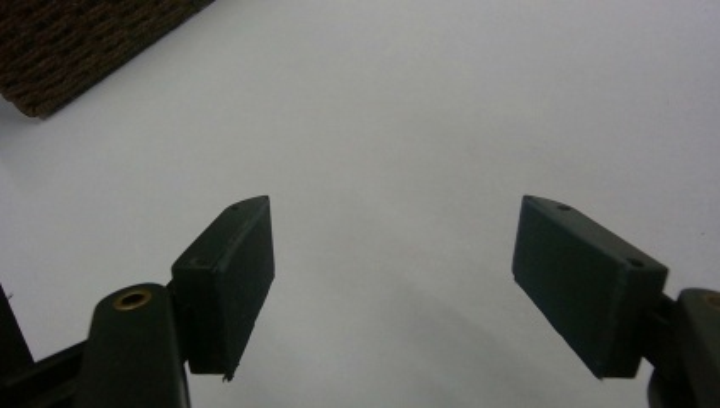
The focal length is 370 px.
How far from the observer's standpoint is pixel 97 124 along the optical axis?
27.4cm

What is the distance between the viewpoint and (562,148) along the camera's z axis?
18.2 centimetres

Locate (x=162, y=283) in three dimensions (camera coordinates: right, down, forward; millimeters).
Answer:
(-101, 41, 189)

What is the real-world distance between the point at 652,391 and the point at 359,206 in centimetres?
13.8

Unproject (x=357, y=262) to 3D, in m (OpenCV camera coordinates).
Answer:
(-0.001, 0.028, 0.173)

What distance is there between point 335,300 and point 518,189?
100 millimetres

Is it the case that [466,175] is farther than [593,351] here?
Yes

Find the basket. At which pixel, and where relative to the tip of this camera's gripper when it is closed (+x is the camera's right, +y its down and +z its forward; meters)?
(75, 51), offset (-0.228, -0.124, 0.171)

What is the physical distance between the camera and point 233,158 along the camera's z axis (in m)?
0.226

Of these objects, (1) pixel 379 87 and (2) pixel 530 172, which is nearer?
(2) pixel 530 172

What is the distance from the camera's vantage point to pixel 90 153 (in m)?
0.257

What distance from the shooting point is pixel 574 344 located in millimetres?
78

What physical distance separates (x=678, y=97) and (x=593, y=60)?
0.151ft

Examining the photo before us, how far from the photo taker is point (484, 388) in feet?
0.443

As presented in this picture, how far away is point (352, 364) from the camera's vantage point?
149mm

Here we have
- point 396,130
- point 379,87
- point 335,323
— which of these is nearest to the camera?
point 335,323

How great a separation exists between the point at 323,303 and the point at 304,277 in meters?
0.016

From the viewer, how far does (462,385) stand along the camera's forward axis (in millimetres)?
137
